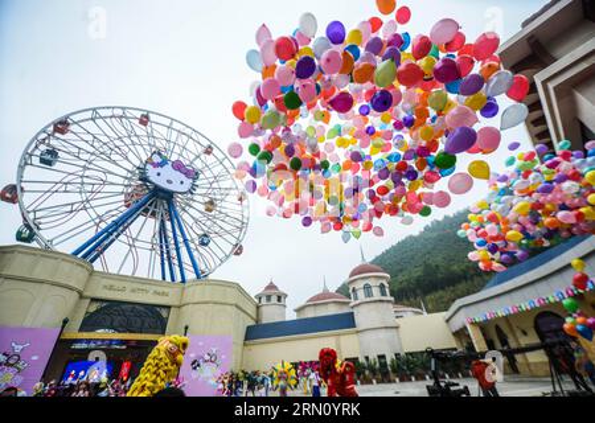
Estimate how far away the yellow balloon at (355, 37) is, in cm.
400.8
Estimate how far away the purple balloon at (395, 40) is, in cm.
401.6
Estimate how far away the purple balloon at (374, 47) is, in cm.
397.7
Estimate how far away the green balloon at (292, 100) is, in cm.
392.6
